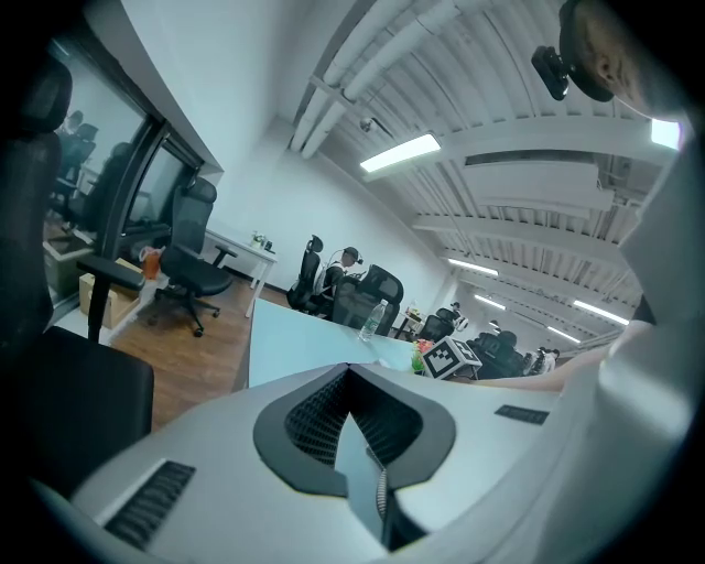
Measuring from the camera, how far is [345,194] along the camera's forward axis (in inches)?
119.29

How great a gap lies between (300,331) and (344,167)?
10.576ft

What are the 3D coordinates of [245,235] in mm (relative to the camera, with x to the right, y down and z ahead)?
(-1753, -762, 2436)

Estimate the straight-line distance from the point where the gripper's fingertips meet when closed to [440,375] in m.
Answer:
0.217

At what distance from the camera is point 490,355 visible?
3.509 ft

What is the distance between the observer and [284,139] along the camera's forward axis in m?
2.175

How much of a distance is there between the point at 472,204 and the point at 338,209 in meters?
2.463

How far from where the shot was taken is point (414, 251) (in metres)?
4.269

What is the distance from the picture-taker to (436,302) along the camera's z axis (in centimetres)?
500.0

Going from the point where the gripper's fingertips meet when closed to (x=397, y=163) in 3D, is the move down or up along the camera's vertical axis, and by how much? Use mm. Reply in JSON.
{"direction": "up", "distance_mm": 1787}

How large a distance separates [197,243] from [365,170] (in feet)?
10.019

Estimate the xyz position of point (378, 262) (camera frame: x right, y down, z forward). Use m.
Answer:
(0.639, -0.429, 3.833)

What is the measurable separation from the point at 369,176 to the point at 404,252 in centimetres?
206.7

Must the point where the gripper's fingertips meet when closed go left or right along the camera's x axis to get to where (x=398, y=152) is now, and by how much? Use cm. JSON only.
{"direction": "right", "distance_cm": 51.7}

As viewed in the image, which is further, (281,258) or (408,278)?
(408,278)

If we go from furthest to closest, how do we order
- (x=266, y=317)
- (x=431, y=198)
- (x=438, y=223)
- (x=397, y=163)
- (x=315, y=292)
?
(x=438, y=223) → (x=431, y=198) → (x=397, y=163) → (x=315, y=292) → (x=266, y=317)

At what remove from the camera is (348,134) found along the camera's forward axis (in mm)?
2266

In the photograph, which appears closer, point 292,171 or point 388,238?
point 292,171

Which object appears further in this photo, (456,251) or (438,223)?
(456,251)

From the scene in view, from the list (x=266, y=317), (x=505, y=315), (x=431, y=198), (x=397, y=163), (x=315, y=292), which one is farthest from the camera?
(x=505, y=315)

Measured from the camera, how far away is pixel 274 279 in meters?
2.906

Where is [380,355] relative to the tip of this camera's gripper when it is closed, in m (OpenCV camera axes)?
(0.133, 0.301, 0.637)

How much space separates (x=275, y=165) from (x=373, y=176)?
1733mm

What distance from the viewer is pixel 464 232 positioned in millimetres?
2909

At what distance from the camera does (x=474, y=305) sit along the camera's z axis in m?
4.637

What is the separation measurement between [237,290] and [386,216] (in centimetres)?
327.5

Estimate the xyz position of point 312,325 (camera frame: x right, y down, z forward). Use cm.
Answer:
(-16.4, 18.9, 68.4)
